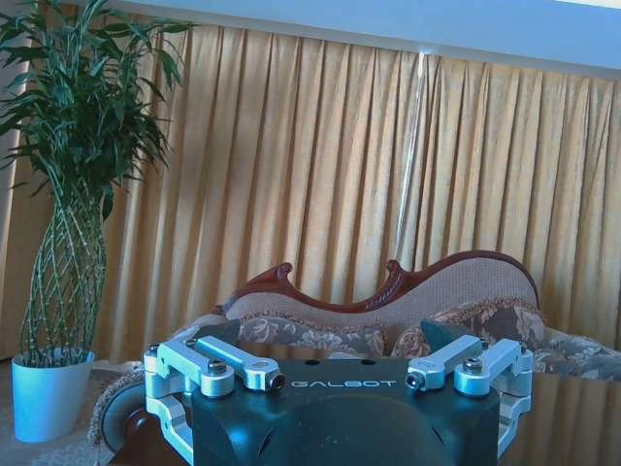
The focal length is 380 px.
### Is the spot at pixel (133,233) less than 1m out from the lens?
1: Yes
2: No
2

### Is the sofa at (387,310) less than 1m out from the lens?
1: Yes
2: No
2

### Is the spot at pixel (2,199) less than 4m out from the lens?
1: Yes
2: No
1

